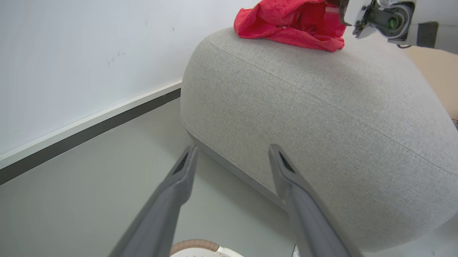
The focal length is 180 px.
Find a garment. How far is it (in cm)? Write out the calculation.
Position in the image: (296, 22)
Opposite edges: (238, 12), (345, 28)
Span in the image = sqrt((345 - 238)^2 + (28 - 12)^2) = 108 px
Real span: about 19.9 cm
Depth = focal length * real span / span in the image = 180 * 19.9 / 108 = 33.2 cm
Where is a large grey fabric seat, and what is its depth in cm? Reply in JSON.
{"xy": [344, 105], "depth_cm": 26.6}
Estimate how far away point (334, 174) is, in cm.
28.1
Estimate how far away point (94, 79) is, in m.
0.421
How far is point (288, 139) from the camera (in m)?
0.298
